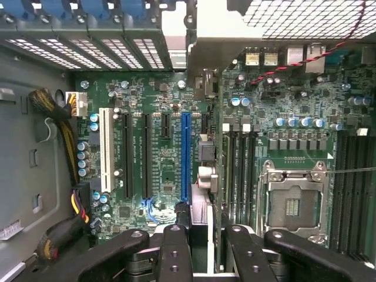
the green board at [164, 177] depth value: 247 mm
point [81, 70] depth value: 228 mm
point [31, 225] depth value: 185 mm
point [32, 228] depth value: 185 mm
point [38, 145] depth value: 194 mm
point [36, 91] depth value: 176 mm
